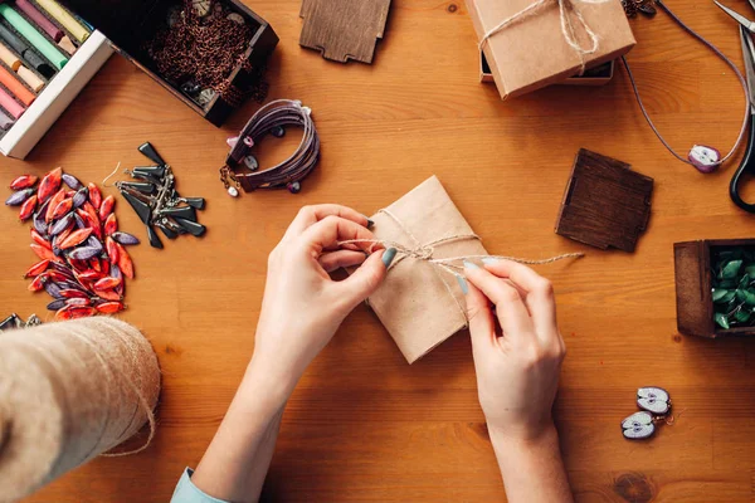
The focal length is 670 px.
| est. distance the leather beaded bracelet at (x=277, y=128) to the brown craft gift box with twine at (x=425, y=269) (m) | 0.14 |
| the brown craft gift box with twine at (x=425, y=269) z-depth (m) | 0.44 |
| depth reading for the leather beaded bracelet (m) | 0.47 |
| the spot at pixel (x=87, y=389) observed depth (m) | 0.36 |
| spatial distance the spot at pixel (x=156, y=118) to the spot at pixel (x=239, y=258) (m) | 0.11 |
| the spot at pixel (x=350, y=111) depth (m) | 0.46 |
